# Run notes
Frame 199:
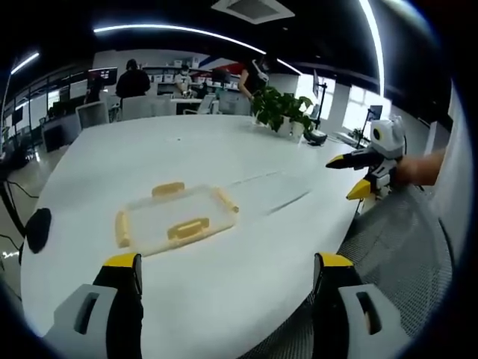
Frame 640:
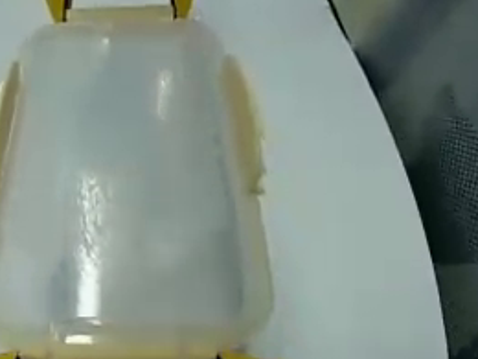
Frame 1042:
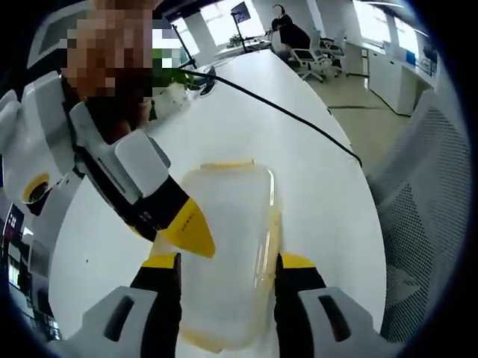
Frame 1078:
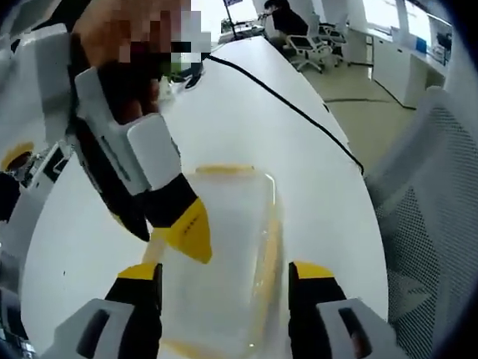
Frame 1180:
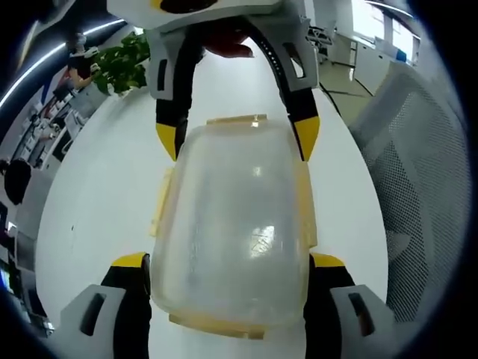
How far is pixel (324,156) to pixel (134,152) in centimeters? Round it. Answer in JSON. {"result_cm": 36}
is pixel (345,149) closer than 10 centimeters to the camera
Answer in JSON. {"result": false}
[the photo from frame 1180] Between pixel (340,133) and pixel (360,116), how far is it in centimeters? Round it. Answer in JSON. {"result_cm": 5}
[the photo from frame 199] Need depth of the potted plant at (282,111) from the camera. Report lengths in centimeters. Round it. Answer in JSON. {"result_cm": 79}
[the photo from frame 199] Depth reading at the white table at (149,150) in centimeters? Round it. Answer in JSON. {"result_cm": 44}
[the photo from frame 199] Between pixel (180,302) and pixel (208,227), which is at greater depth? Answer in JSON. {"result": "pixel (208,227)"}
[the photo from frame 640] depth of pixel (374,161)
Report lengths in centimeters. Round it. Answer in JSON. {"result_cm": 27}
